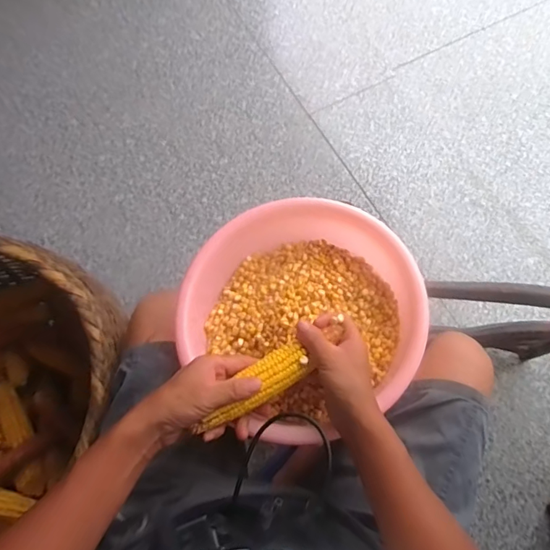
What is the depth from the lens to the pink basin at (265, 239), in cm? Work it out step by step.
Opposite edges: (174, 321), (430, 321)
Physical size across the line of sight ≈ 35.0 cm
Apparent size = 430 - 174 = 256 px
Focal length ≈ 460 px
Depth = focal length * physical size / apparent size = 460 * 35.0 / 256 = 62.9 cm
